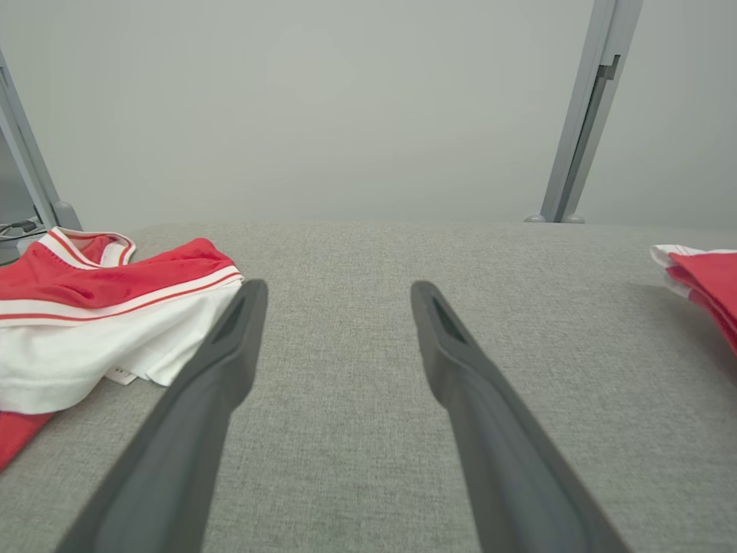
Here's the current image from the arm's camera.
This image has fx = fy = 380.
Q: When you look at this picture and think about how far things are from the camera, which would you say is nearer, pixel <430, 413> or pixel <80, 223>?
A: pixel <430, 413>
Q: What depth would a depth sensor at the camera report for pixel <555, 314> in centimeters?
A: about 25.9 centimetres
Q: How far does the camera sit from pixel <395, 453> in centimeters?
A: about 18.1 centimetres
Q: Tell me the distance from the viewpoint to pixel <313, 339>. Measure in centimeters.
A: about 24.2 centimetres
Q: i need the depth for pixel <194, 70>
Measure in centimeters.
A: about 58.7 centimetres
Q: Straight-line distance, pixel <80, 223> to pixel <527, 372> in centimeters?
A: about 92.1 centimetres
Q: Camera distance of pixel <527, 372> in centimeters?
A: about 21.9 centimetres
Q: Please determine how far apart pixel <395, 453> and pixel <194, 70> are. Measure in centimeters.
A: about 65.8 centimetres
